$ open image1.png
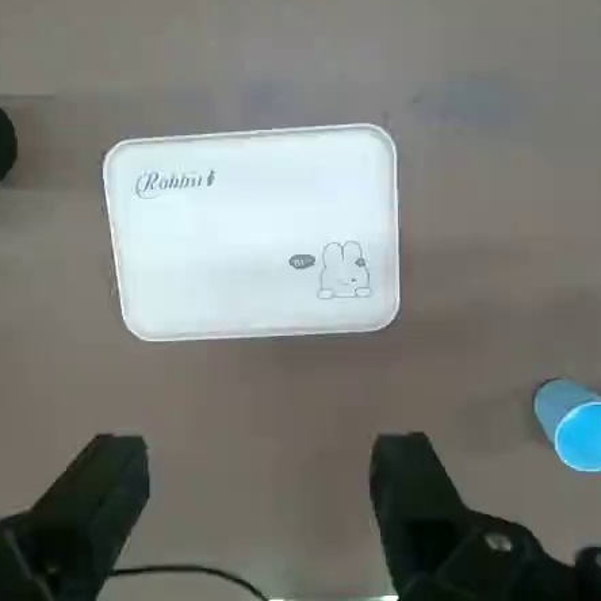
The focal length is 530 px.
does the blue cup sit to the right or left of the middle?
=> right
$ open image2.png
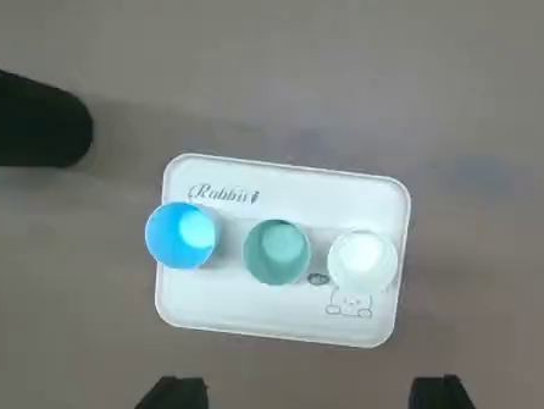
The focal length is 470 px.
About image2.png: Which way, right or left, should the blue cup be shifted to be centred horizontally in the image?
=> right
